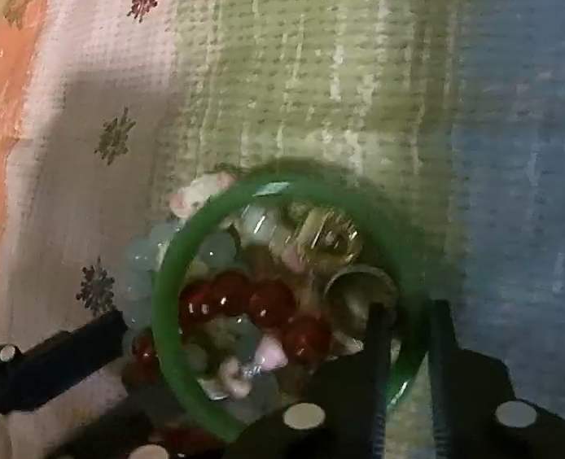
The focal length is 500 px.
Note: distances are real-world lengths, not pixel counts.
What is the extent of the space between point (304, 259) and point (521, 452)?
0.074 metres

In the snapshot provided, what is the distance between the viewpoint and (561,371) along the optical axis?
0.096 m

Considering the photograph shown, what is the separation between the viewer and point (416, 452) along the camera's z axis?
0.374ft

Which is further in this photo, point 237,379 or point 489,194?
point 237,379

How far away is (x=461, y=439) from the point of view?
7.1cm

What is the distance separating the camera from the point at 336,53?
13.4cm

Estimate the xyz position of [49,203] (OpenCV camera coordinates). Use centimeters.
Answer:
(-10.8, -1.0, 21.1)

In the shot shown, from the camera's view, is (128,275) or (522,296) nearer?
(522,296)

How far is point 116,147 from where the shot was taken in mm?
186

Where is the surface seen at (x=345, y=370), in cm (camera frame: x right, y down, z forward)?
(1.1, 2.7, 9.4)

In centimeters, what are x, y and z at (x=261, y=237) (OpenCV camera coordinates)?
(-0.6, 0.2, 13.4)

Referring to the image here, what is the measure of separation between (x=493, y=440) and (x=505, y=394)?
0.013 m

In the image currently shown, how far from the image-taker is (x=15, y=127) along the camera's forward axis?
0.242 m

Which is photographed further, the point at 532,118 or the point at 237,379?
the point at 237,379

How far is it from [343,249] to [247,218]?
0.028 m

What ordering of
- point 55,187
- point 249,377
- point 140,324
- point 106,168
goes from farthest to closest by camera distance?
point 55,187 → point 106,168 → point 140,324 → point 249,377

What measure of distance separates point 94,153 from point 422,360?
0.149m

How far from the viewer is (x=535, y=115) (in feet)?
0.336

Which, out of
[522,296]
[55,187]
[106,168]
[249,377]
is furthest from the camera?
[55,187]

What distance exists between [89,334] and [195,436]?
0.049 meters

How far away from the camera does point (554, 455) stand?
61 millimetres

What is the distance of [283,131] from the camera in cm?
14.2

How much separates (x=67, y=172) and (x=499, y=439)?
19.5 cm
